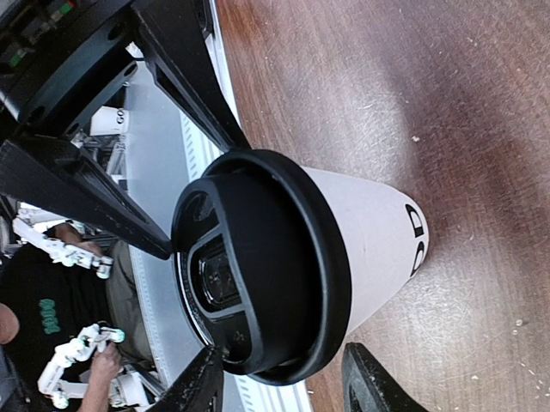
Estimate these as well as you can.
Operator: Which one's further back, point <328, 243> or point <504, 256>? Use a full sentence.
Robot: Looking at point <328, 243> and point <504, 256>, the one further back is point <504, 256>.
Operator: Could you estimate how far point <414, 328> is from the camera? Use a full sentence.
Robot: Measured from the camera, point <414, 328> is 159 mm away.
Operator: What distance is point <372, 399> from the camera at? Use a full sentence.
Robot: From where the picture was taken, point <372, 399> is about 64 mm away.
Operator: Calculate the distance from point <457, 219> to point <279, 305>. Use a full sentence.
Robot: Point <279, 305> lies at a distance from point <457, 219> of about 121 mm.
Operator: Estimate how far from the lens point <279, 305> is. Use a full sentence.
Robot: The camera is separated from point <279, 305> by 72 mm.
